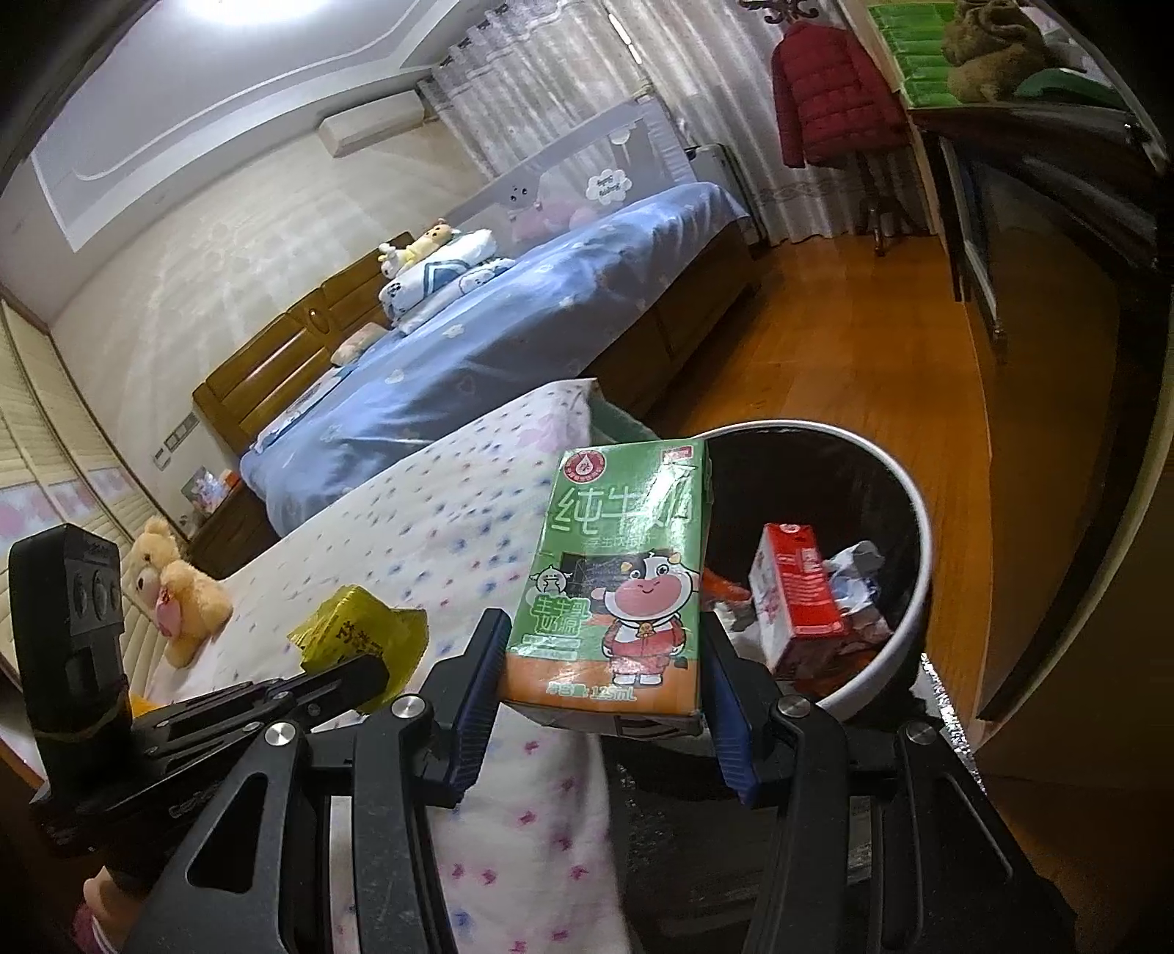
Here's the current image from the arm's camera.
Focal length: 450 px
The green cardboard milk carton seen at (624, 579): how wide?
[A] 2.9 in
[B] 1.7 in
[B] 1.7 in
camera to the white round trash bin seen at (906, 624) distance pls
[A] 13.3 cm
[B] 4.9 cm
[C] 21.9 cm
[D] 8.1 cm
[A] 13.3 cm
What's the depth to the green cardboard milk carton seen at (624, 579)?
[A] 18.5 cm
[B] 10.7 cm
[B] 10.7 cm
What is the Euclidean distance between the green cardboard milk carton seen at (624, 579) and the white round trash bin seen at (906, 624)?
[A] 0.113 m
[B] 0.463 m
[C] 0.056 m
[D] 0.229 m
[A] 0.113 m
